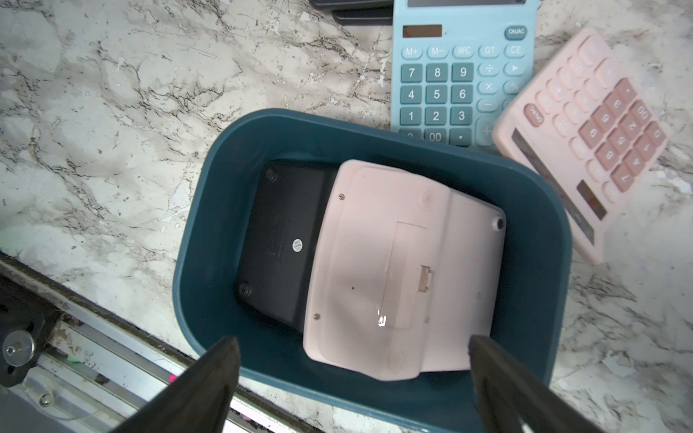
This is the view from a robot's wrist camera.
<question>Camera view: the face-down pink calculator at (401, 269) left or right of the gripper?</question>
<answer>right</answer>
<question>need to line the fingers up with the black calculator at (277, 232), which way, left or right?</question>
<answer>left</answer>
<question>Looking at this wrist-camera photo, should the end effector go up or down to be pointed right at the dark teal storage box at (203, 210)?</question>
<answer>up</answer>
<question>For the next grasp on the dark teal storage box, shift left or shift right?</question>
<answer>left</answer>
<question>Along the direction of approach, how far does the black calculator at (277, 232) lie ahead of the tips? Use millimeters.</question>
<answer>107 millimeters</answer>
